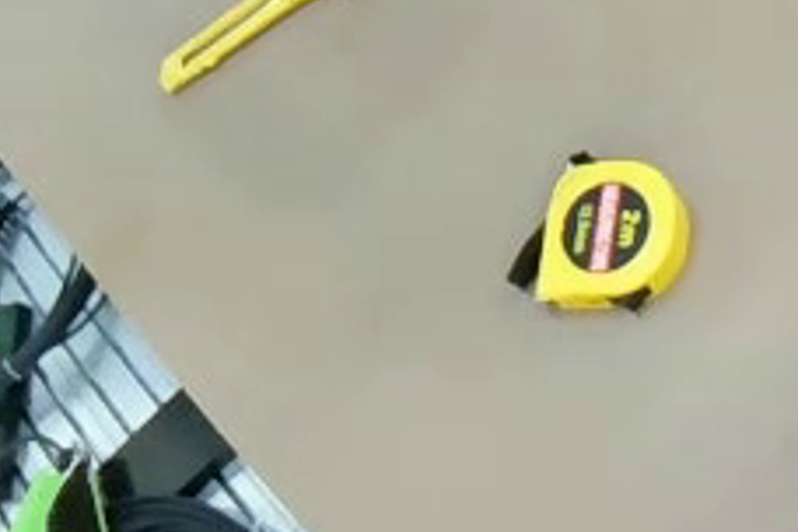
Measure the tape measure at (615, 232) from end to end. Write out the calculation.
Real size ≈ 6.4 cm
Endpoints: (574, 310), (649, 168)
Apparent size = √((649 - 574)² + (310 - 168)²) = 161 px
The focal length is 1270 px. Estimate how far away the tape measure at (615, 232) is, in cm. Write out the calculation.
Depth = focal length × real size / apparent size = 1270 × 6.4 / 161 = 50.5 cm
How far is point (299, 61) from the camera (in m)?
0.668
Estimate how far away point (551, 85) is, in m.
0.575
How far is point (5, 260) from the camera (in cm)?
94.5
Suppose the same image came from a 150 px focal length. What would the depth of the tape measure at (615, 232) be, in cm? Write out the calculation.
Depth = focal length × real size / apparent size = 150 × 6.4 / 161 = 6.0 cm
